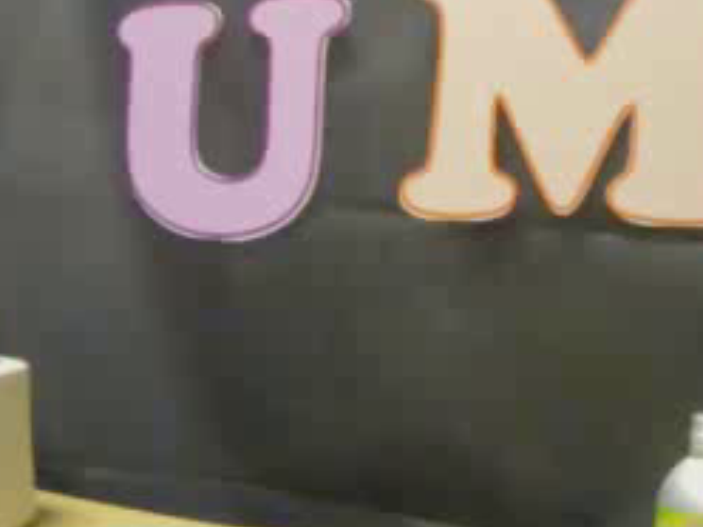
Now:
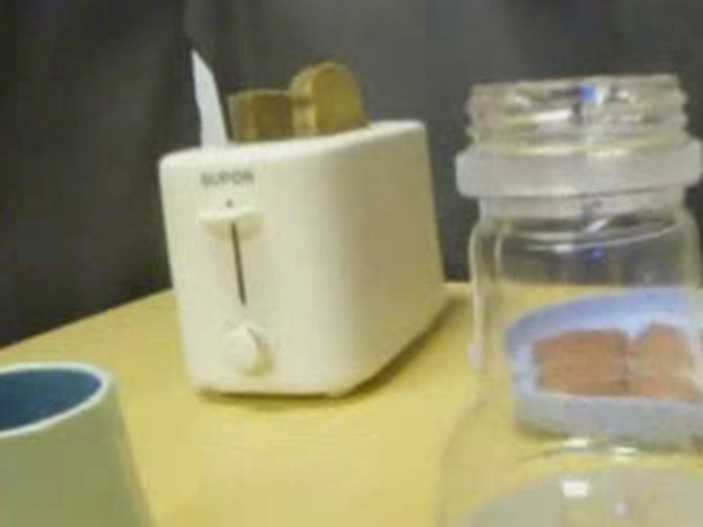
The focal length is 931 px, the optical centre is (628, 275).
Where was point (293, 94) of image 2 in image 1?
out of view
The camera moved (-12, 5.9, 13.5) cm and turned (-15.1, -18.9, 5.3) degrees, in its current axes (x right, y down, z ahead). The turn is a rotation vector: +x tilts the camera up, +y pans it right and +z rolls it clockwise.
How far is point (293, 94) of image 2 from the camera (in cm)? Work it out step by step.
Same point in image 1: out of view, so can't triangulate
Depth ≈ 60.9 cm
